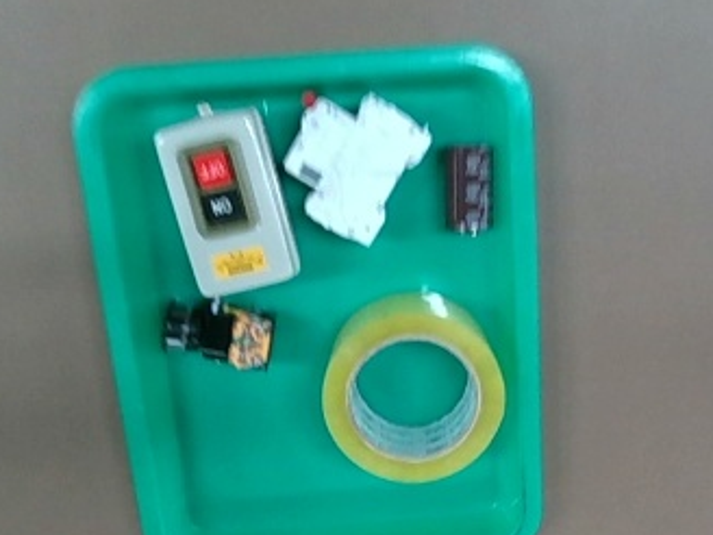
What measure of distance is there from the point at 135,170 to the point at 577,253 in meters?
0.28

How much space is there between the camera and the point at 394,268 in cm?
54.2

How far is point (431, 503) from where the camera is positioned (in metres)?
0.58

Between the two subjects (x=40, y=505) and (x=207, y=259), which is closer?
(x=207, y=259)

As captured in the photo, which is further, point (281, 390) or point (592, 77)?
point (281, 390)

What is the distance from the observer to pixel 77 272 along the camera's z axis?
0.54 meters

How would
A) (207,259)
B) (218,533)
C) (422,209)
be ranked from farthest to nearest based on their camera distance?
(218,533) → (422,209) → (207,259)

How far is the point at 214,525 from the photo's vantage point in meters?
0.58

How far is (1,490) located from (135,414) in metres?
0.13

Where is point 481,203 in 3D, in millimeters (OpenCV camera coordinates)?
(75, -38, 507)

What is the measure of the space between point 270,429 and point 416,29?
273 mm

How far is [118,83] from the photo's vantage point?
49.9cm

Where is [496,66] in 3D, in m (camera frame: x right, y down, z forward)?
(0.080, -0.113, 0.486)

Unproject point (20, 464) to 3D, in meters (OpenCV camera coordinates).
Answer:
(-0.227, 0.134, 0.574)

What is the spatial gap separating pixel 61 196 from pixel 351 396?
216 mm

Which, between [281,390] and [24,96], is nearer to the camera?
[24,96]

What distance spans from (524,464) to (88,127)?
1.107 feet

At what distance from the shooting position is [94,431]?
0.57 m

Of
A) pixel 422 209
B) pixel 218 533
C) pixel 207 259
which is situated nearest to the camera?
pixel 207 259

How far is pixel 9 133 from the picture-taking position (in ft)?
1.73

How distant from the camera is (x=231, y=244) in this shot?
0.49m

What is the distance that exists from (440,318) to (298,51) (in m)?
0.18

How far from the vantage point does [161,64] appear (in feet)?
1.69
